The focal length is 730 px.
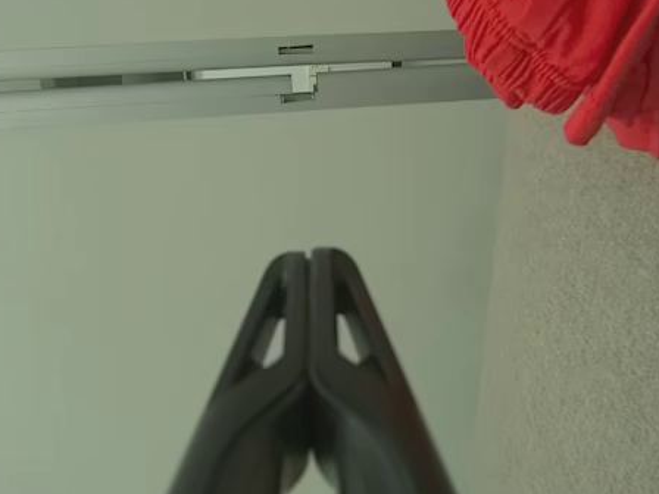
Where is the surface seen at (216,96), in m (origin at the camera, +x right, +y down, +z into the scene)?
(-0.105, -0.144, 0.678)

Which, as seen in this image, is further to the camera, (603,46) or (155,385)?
(155,385)

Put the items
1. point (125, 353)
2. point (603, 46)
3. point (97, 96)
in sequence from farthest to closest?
point (125, 353) → point (97, 96) → point (603, 46)

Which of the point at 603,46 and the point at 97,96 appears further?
the point at 97,96

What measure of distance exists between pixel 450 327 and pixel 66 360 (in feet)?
1.428

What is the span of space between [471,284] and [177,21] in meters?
0.416

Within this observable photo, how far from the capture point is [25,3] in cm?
63.0

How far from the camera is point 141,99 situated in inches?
26.52

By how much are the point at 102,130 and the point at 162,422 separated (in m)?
0.366

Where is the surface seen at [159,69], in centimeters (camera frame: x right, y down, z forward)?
(-15.9, -16.8, 66.8)

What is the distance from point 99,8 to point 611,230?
0.524m

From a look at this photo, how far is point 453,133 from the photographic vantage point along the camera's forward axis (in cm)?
72.3

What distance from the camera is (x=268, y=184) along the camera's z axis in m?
0.728

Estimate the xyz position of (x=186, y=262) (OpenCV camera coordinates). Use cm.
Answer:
(-15.0, 1.6, 76.3)

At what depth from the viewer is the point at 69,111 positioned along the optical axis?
671 millimetres

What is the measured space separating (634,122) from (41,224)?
64.1 cm

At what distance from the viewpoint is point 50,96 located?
667 millimetres

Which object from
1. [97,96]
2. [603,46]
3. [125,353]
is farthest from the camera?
[125,353]

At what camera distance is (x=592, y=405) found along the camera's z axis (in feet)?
0.993

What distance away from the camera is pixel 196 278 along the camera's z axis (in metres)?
0.772

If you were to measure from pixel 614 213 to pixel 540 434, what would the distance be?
5.50 inches

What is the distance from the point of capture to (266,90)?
0.680m
